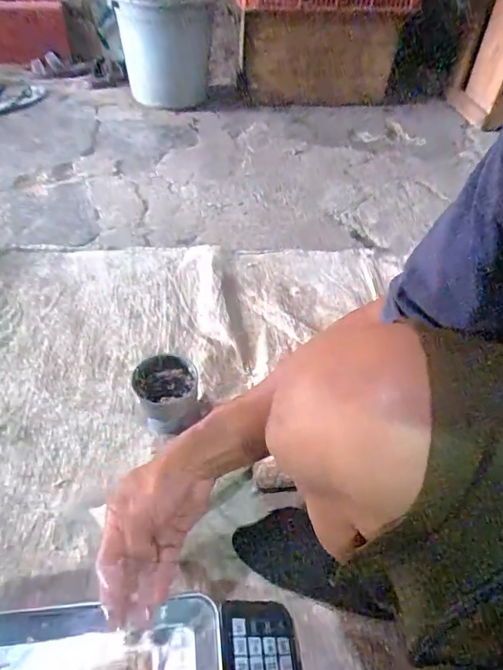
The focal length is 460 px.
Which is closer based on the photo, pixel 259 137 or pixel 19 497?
pixel 19 497

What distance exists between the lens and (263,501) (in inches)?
25.17

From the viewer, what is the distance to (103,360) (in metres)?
0.82

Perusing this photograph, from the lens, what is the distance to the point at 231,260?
1.02m

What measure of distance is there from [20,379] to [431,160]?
131.6cm

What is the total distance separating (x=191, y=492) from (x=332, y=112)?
147.3cm

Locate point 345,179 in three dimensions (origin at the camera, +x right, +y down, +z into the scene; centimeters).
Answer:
(27.2, -44.7, 134.0)

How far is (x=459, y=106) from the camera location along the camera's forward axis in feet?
5.49

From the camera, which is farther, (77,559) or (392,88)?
(392,88)

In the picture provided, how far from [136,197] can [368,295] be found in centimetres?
69.5

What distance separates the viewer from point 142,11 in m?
1.69

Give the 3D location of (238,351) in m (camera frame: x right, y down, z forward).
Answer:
(-0.024, 0.029, 0.843)

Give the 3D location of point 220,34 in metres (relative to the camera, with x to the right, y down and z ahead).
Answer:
(-0.112, -1.090, 1.687)

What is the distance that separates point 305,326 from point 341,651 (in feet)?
1.71

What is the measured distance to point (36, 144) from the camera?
5.612ft

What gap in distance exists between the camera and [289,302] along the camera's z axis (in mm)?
928

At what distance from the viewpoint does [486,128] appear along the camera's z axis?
1552 millimetres

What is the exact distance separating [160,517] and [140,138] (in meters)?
1.33

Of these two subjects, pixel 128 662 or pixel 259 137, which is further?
pixel 259 137

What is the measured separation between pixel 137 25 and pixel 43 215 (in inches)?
45.68

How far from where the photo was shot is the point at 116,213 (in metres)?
1.18

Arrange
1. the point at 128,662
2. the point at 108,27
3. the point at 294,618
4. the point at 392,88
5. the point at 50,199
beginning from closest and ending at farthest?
1. the point at 128,662
2. the point at 294,618
3. the point at 50,199
4. the point at 392,88
5. the point at 108,27

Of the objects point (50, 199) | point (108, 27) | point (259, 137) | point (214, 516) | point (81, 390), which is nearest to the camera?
point (214, 516)
